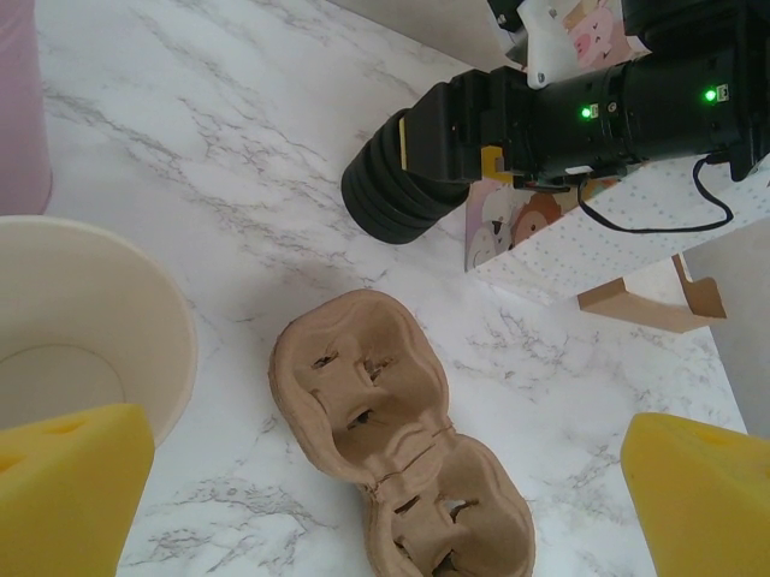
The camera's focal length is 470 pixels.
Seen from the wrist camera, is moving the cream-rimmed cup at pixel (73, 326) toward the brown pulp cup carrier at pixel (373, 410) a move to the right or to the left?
Right
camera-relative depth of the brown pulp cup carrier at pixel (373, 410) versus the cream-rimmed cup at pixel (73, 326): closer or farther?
Farther
